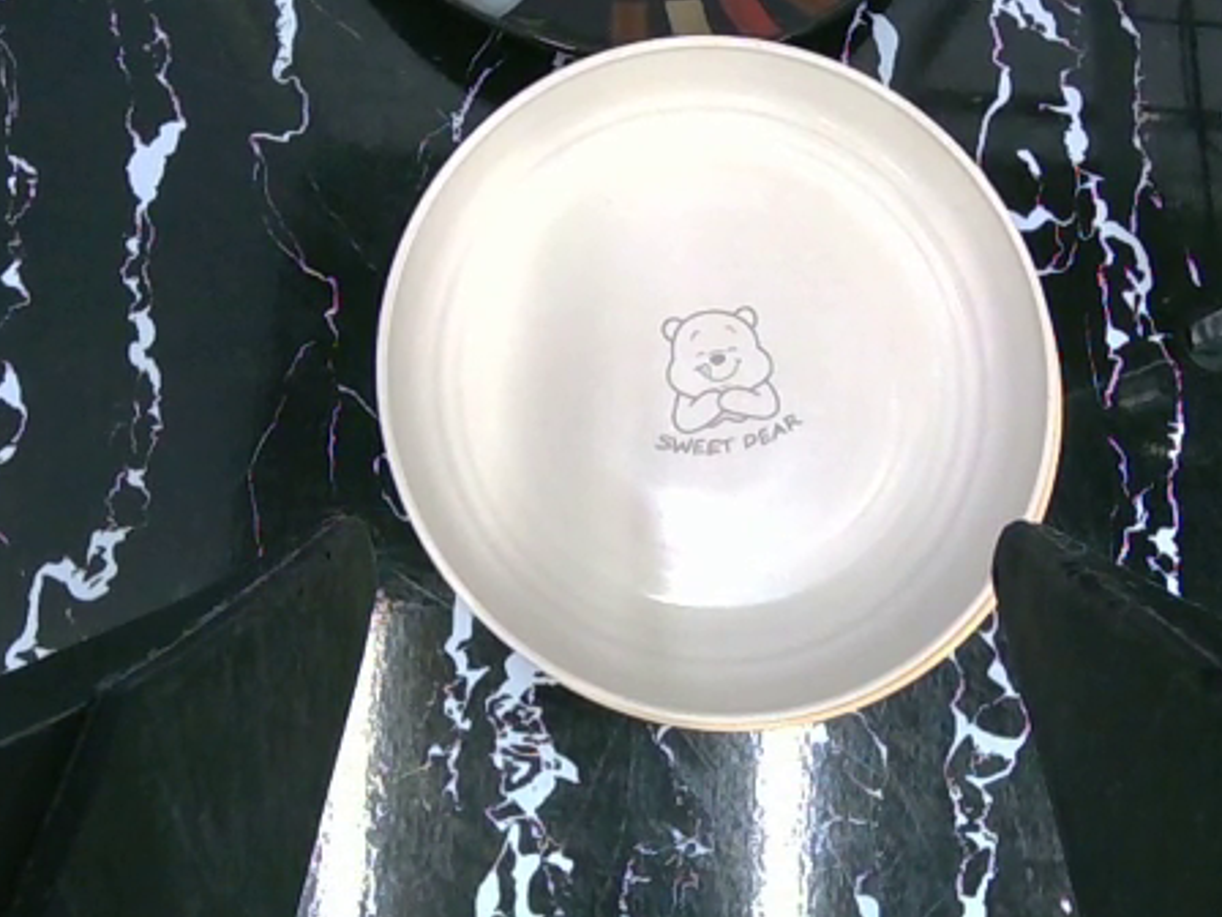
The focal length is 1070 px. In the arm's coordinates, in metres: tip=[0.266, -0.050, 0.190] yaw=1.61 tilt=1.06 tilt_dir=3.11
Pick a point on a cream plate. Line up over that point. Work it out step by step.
Cream plate: at (718, 380)
Where the gripper would land: (622, 591)
Offset right in the picture: about 0.028 m
Offset up in the picture: about 0.064 m
Picture right, in the arm's axes = (cos(yaw), sin(yaw)) = (cos(1.61), sin(1.61)) = (-0.039, 0.999)
Picture up, in the arm's axes = (-sin(yaw), cos(yaw)) = (-0.999, -0.039)
Move = offset right * picture right + offset up * picture up = 0.028 * (-0.039, 0.999) + 0.064 * (-0.999, -0.039) = (-0.065, 0.025) m
Goal = tip + move = (0.266, -0.050) + (-0.065, 0.025) = (0.201, -0.025) m
Distance to move = sqrt((-0.065)^2 + 0.025^2) = 0.070 m
Already lined up (within 0.02 m)? 0.070 >= 0.02, so no
